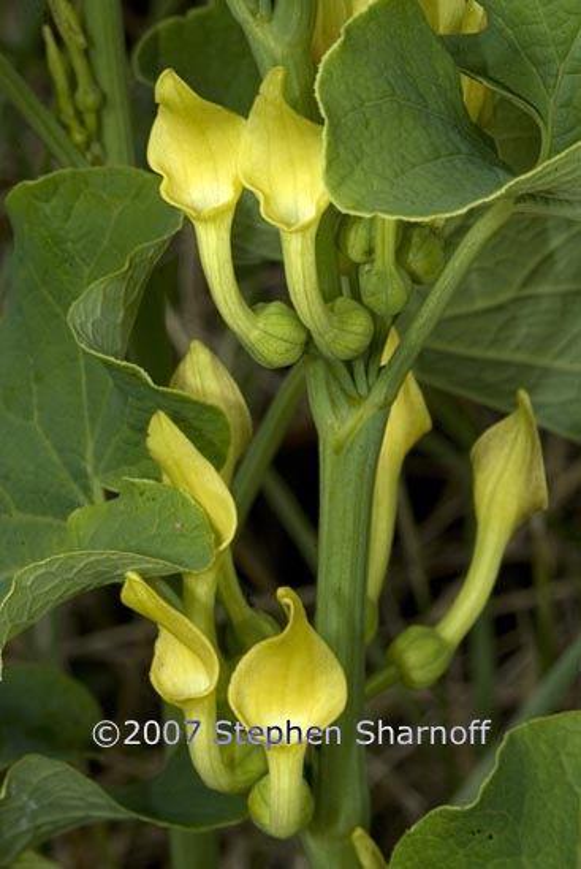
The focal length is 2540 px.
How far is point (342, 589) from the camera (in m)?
0.229
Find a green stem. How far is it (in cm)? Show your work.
Location: (434, 307)
Opposite edges: (347, 432), (502, 200)
Span in pixels = √((502 − 347)² + (432 − 200)²) = 279 px
Physical span ≈ 2.4 cm
Distance = focal length × physical span ÷ span in pixels = 2540 × 2.4 ÷ 279 = 21.8 cm
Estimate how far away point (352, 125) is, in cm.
19.7
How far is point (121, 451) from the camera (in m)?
0.239
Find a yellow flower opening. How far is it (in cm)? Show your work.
Location: (497, 507)
Opposite edges: (456, 643), (526, 393)
Span in pixels = √((526 − 456)² + (643 − 393)²) = 260 px
Physical span ≈ 2.4 cm
Distance = focal length × physical span ÷ span in pixels = 2540 × 2.4 ÷ 260 = 23.4 cm
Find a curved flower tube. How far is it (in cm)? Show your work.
Location: (387, 478)
Opposite edges: (368, 640), (393, 330)
Span in pixels = √((393 − 368)² + (640 − 330)²) = 311 px
Physical span ≈ 3.0 cm
Distance = focal length × physical span ÷ span in pixels = 2540 × 3.0 ÷ 311 = 24.5 cm
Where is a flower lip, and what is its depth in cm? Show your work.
Location: (284, 159)
Opposite edges: (268, 73), (296, 230)
Span in pixels = √((296 − 268)² + (230 − 73)²) = 159 px
Physical span ≈ 1.3 cm
Distance = focal length × physical span ÷ span in pixels = 2540 × 1.3 ÷ 159 = 20.8 cm
